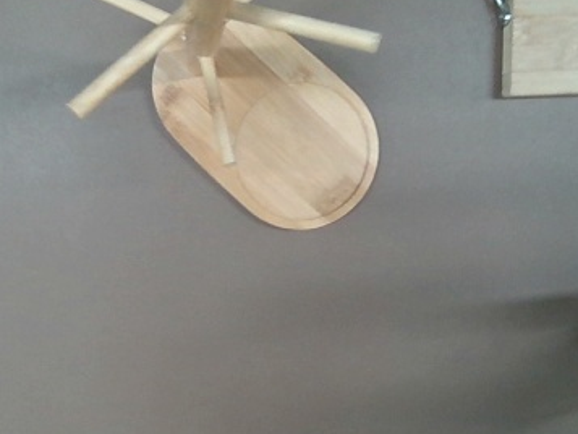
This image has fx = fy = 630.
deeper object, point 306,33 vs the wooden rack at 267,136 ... wooden rack at 267,136
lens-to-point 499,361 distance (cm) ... 62.4
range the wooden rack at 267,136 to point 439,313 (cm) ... 23.5
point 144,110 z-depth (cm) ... 55.0
